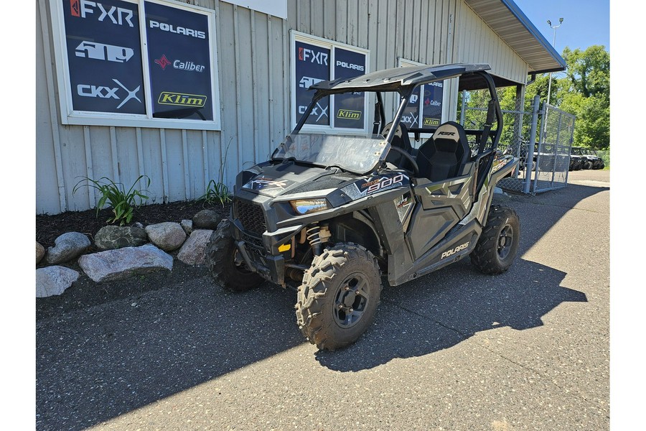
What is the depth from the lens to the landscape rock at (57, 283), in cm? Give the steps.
Edges: (35, 276), (79, 276)
True size across the view ≈ 39.6 cm
Apparent size = 79 − 35 = 44 px
Focal length ≈ 380 px
Distance from the camera = focal length × true size ÷ apparent size = 380 × 39.6 ÷ 44 = 342.0 cm
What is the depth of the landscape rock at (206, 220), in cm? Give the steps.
Edges: (191, 219), (221, 219)
True size across the view ≈ 36.7 cm
Apparent size = 221 − 191 = 30 px
Distance from the camera = focal length × true size ÷ apparent size = 380 × 36.7 ÷ 30 = 464.9 cm
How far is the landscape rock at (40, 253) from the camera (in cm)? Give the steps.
Edges: (36, 241), (36, 265)
True size across the view ≈ 22.3 cm
Apparent size = 265 − 241 = 24 px
Distance from the camera = focal length × true size ÷ apparent size = 380 × 22.3 ÷ 24 = 353.1 cm
